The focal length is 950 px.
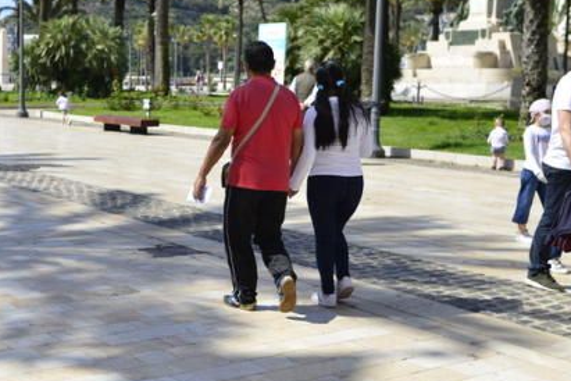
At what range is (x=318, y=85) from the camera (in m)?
6.70

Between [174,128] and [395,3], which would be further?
[395,3]

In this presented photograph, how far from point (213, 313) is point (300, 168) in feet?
3.80

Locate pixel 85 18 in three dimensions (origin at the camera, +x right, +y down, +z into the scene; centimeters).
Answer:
(-920, -788, 4336)

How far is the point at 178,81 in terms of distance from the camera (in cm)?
7698

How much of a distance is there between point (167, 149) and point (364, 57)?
18.8 feet

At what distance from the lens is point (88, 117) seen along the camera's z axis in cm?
2880

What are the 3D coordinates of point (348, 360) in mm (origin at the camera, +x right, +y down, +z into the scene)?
(361, 997, 5584)

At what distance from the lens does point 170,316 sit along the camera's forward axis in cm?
636

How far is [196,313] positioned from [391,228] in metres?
4.47

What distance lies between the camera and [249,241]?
259 inches

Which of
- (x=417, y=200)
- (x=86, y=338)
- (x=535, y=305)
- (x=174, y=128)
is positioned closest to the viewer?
(x=86, y=338)

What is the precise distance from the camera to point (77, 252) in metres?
8.50

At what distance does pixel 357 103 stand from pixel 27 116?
2646 cm

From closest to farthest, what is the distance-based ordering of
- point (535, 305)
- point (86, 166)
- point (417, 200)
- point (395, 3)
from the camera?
point (535, 305) → point (417, 200) → point (86, 166) → point (395, 3)

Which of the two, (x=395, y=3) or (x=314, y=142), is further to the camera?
(x=395, y=3)

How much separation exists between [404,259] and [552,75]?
40935 mm

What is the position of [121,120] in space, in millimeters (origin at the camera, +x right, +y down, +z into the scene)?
(-4431, -1896, 25462)

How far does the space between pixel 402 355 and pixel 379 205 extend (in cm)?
676

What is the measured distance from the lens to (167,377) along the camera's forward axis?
5061 mm

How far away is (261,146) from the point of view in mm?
6312

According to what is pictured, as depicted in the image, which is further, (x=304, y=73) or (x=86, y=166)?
(x=86, y=166)

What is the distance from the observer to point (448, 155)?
19.0 metres
